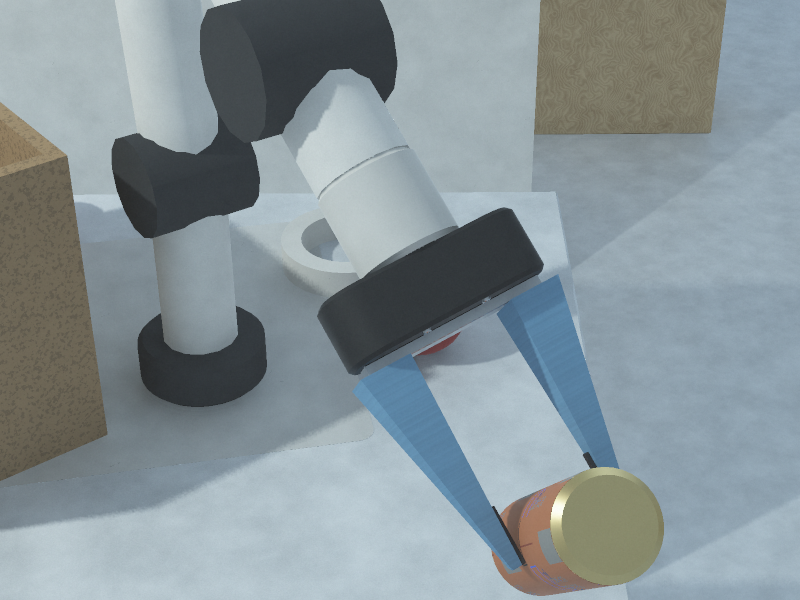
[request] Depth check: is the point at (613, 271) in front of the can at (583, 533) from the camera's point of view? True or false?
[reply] false
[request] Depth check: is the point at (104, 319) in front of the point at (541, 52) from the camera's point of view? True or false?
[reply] true
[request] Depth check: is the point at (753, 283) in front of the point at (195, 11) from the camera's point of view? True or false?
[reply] false
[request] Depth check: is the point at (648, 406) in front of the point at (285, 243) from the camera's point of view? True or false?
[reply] false
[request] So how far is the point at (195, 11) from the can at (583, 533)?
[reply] 0.46 m
